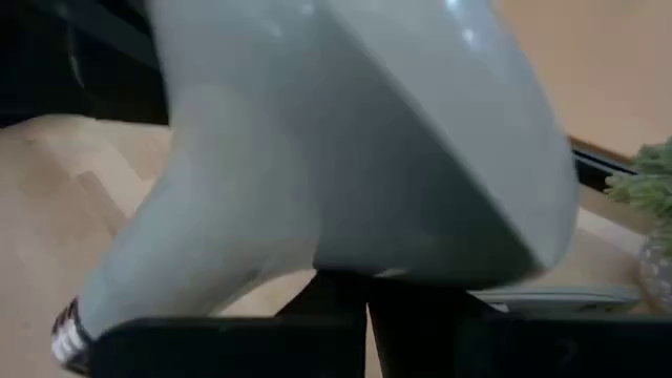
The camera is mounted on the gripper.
Operator: depth check: the spot at pixel [166, 336] vs the spot at pixel [53, 204], which is farther
Tell me briefly.
Robot: Farther: the spot at pixel [53, 204]
Operator: From where the camera stands, is the spot at pixel [50, 203] or the spot at pixel [253, 309] closer? Tell me briefly.
Robot: The spot at pixel [253, 309].
Operator: Can you tell if the spot at pixel [605, 112] is closer to the camera than the spot at pixel [603, 319]? True or false?
Robot: False.
Operator: How distant is the spot at pixel [253, 309] from the spot at pixel [414, 274]? I need it in cm. No need to be exact. Tell me briefly.
Robot: About 18 centimetres, straight-line.
Operator: The spot at pixel [414, 274] closer than 10 centimetres to the lens? True or false?
Robot: True.
Operator: Straight-line distance, the spot at pixel [53, 204] to the spot at pixel [603, 319]? I need it in cm. No need to be exact. Tell me briefly.
Robot: About 39 centimetres apart.
